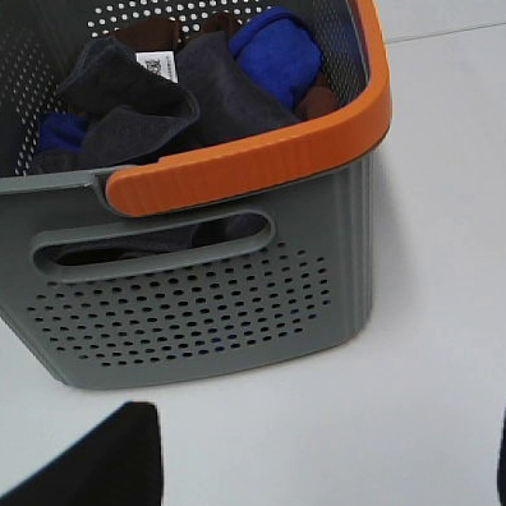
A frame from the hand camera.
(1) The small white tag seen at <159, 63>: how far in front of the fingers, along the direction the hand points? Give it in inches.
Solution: Roughly 14.4in.
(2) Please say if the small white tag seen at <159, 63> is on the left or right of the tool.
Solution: Confirmed: left.
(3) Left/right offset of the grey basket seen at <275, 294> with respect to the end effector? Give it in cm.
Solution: 2.8cm to the left, roughly.
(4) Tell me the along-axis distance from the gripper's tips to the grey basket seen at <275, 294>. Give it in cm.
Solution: About 24.2cm.
